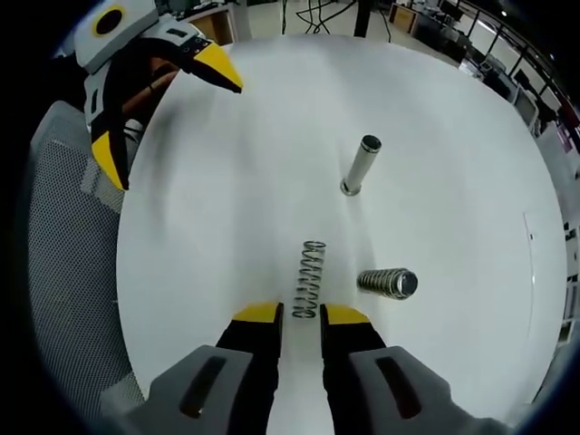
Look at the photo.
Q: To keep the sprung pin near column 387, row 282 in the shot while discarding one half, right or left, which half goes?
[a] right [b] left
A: b
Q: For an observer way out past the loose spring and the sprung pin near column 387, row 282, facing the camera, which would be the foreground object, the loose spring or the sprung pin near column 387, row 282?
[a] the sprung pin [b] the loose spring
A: b
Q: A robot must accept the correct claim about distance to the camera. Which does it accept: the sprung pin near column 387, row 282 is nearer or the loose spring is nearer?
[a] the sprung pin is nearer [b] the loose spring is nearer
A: a
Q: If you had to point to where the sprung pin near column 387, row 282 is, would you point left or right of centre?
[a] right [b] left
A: a
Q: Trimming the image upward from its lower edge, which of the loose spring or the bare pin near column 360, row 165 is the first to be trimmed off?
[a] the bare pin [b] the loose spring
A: b
